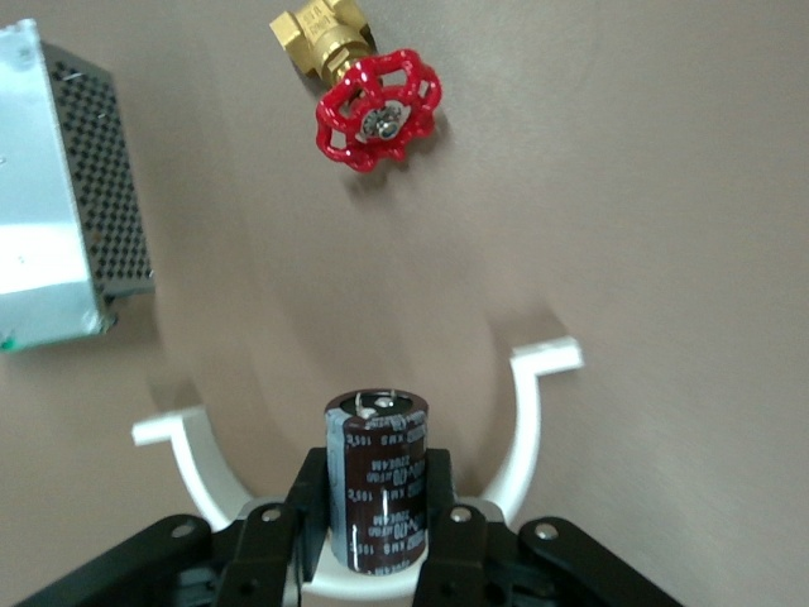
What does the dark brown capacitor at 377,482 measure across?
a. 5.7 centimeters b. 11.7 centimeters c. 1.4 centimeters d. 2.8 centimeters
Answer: d. 2.8 centimeters
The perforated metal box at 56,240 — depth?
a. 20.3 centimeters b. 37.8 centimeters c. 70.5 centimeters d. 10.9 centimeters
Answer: a. 20.3 centimeters
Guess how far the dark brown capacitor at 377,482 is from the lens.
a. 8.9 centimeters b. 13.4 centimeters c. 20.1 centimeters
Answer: b. 13.4 centimeters
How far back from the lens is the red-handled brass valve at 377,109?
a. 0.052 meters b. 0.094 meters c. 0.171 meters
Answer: c. 0.171 meters
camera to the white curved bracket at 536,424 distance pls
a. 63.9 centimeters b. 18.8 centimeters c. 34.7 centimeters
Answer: b. 18.8 centimeters
